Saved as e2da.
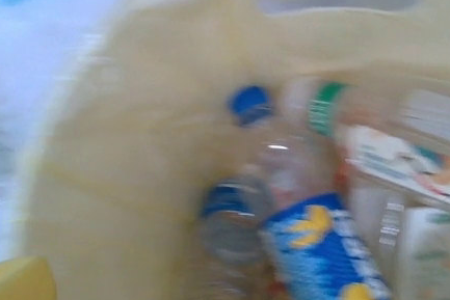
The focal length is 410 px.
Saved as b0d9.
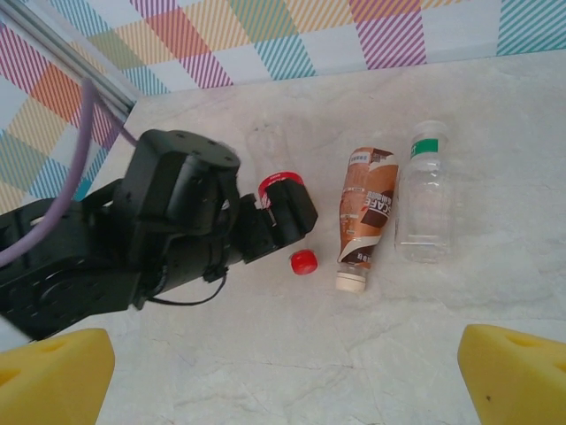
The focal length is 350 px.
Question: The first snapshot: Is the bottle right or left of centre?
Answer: right

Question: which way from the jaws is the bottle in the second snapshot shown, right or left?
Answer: right

